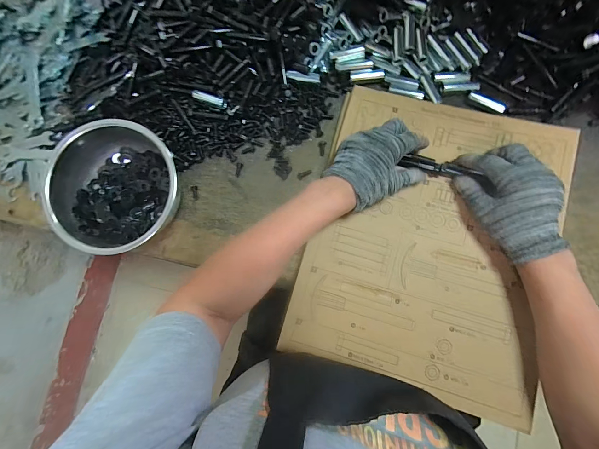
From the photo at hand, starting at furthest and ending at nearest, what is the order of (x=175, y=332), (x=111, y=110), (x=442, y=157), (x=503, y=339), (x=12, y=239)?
1. (x=12, y=239)
2. (x=111, y=110)
3. (x=442, y=157)
4. (x=503, y=339)
5. (x=175, y=332)

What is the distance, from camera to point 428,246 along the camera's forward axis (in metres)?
0.35

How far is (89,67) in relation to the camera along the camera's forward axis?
42.1 centimetres

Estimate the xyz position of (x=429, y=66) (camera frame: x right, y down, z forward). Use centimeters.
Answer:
(18.2, -22.2, 38.6)

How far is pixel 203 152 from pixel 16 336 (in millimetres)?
731

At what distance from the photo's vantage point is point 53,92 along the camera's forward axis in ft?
1.35

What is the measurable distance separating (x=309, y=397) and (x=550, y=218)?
301mm

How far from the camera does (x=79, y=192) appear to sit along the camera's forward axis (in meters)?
0.37

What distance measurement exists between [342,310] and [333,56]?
35.0 centimetres

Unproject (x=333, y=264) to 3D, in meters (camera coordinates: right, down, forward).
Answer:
(0.044, 0.052, 0.357)

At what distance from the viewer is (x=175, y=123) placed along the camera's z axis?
403mm

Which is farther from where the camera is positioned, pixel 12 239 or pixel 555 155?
pixel 12 239

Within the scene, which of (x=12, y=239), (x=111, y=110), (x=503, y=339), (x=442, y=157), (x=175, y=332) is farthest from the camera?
(x=12, y=239)

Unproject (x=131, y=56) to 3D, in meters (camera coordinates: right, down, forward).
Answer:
(-0.229, -0.229, 0.376)

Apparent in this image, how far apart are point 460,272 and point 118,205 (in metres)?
0.46

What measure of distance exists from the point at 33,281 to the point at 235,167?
692 mm

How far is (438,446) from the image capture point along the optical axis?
0.22 m

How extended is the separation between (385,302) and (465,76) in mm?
327

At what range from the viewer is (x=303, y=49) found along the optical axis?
0.39 metres

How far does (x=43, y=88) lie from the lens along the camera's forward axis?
0.40 meters

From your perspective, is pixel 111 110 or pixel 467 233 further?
pixel 111 110

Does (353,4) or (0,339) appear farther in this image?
(0,339)

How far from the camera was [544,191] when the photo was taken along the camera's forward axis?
0.28 meters
